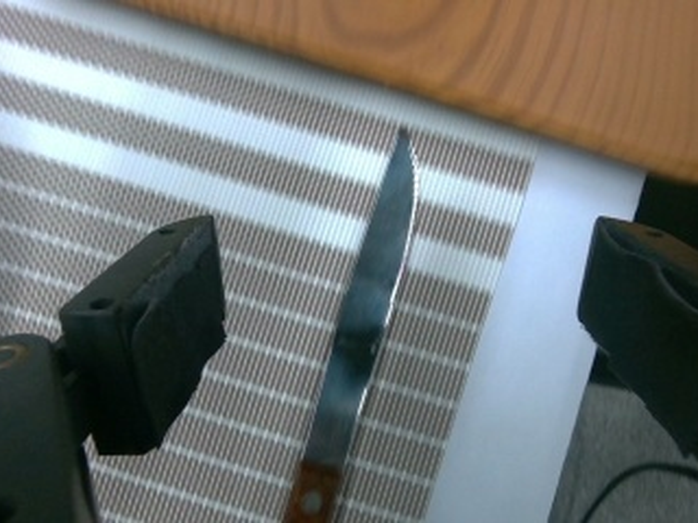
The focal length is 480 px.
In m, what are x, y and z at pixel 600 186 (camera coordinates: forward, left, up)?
(0.150, -0.082, 0.025)

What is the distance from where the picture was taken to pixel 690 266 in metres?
0.076

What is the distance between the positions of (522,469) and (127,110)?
17.4 centimetres

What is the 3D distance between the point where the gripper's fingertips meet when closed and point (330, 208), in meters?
0.052

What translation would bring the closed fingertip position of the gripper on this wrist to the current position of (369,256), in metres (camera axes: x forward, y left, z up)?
(0.042, 0.008, 0.004)

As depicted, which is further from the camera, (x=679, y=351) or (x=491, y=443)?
(x=491, y=443)

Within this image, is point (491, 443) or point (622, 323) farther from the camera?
point (491, 443)

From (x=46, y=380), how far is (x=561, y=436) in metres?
0.143

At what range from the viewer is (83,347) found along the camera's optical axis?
0.068m

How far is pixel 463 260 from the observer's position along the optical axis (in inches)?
5.99

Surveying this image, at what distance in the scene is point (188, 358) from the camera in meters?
0.085

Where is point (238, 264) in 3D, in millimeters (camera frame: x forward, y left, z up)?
(155, 36, -1)

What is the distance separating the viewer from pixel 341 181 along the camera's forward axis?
154mm

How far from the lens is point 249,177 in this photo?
0.156m

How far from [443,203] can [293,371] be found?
73 millimetres

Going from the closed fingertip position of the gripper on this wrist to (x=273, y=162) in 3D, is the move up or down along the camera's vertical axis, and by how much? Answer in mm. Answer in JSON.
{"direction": "up", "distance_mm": 34}

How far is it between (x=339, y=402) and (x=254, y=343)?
3.3 centimetres

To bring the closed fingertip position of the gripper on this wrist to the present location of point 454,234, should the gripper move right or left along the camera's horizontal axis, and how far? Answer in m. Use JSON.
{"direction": "right", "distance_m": 0.020}

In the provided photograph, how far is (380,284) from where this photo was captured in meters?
0.152

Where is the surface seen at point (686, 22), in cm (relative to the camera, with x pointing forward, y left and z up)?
(15.0, -11.1, 7.9)

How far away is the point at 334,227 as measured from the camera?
0.506 ft

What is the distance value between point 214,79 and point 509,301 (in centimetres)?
12.1

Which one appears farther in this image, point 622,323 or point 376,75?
point 376,75

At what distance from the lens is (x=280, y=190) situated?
0.510ft

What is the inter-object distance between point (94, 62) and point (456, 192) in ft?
0.419
